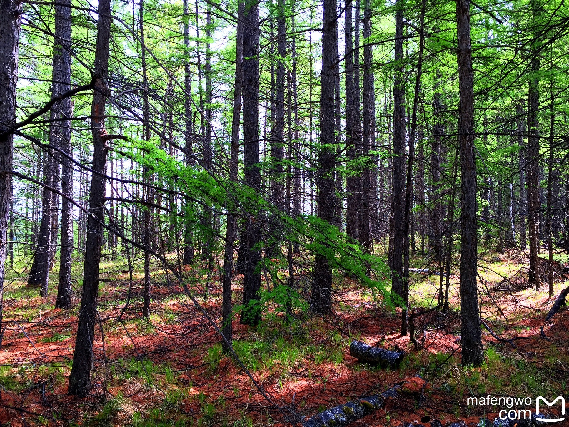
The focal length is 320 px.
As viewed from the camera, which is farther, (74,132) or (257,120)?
(74,132)

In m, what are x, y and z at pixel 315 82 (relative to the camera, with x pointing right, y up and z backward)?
(1.46, 6.09, -14.76)

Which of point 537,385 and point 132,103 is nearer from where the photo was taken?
point 132,103

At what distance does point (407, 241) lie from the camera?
6559 millimetres

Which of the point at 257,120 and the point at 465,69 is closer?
the point at 465,69

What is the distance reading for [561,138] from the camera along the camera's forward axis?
448cm

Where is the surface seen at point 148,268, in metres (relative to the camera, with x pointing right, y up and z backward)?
(-3.46, -1.41, -8.06)

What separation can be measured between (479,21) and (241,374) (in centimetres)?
1080

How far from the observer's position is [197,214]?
324 centimetres

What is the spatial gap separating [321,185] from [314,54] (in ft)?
47.6

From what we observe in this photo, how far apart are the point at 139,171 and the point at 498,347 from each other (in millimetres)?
6903

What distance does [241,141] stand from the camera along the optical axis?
826 cm

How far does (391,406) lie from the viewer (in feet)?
13.9

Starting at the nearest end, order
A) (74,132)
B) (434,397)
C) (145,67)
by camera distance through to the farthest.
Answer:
(145,67) → (434,397) → (74,132)

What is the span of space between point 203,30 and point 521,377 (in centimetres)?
1342

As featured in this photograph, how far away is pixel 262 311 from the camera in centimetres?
639

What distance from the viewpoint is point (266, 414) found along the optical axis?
442 cm

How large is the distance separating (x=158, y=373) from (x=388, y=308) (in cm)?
425

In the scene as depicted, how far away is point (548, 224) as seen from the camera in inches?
315

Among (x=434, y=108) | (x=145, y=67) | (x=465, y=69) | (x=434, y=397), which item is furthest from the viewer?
(x=434, y=108)

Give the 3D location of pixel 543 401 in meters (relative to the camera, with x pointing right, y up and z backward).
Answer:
(3.44, -2.50, -4.20)

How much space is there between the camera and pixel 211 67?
13.1m

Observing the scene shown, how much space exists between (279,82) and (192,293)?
11.0 m
